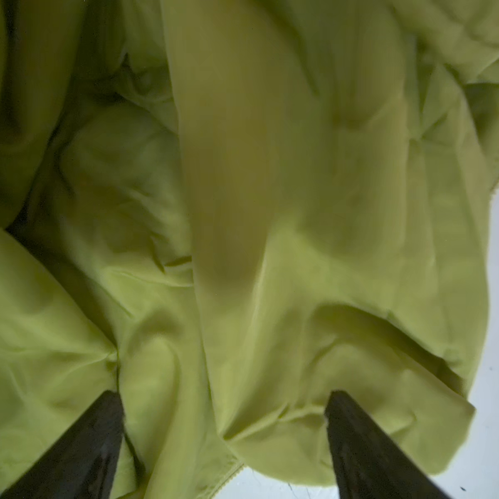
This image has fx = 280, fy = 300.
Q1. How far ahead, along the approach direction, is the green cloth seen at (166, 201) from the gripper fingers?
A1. 72 mm

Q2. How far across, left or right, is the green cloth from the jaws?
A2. left by 28 mm

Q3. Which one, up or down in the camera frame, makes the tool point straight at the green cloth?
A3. up

